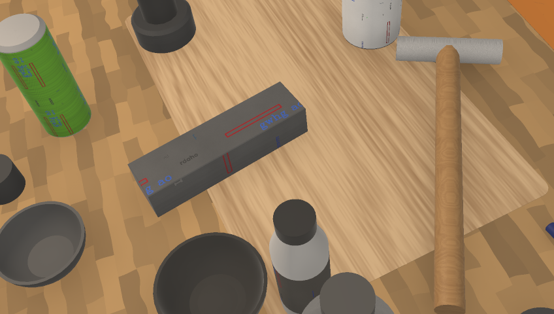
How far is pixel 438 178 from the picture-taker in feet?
1.846

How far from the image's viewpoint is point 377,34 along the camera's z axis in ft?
2.217

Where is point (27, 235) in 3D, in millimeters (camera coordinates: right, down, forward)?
(-238, 75, 582)

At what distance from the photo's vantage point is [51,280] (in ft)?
1.749

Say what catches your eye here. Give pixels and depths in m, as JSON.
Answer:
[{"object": "box", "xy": [219, 148], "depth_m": 0.588}, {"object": "hammer", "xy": [449, 154], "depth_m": 0.571}, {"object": "bottle", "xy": [298, 254], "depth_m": 0.432}, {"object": "can", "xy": [42, 75], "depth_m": 0.591}]

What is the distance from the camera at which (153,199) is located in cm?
56.9

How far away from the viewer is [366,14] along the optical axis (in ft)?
2.146

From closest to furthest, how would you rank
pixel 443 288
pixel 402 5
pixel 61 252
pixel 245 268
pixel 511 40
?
pixel 443 288
pixel 245 268
pixel 61 252
pixel 511 40
pixel 402 5

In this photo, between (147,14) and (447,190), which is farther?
(147,14)

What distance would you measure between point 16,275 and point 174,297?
151mm

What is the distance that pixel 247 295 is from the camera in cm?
53.0

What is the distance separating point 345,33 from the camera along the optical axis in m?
0.701

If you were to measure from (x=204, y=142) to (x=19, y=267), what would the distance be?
0.674 feet

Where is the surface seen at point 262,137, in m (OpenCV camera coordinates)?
(-0.014, -0.019, 0.599)

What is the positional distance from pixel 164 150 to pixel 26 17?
181mm

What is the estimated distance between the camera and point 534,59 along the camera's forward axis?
665 mm

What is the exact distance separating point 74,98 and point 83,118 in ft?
0.098

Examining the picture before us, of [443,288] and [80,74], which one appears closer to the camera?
[443,288]
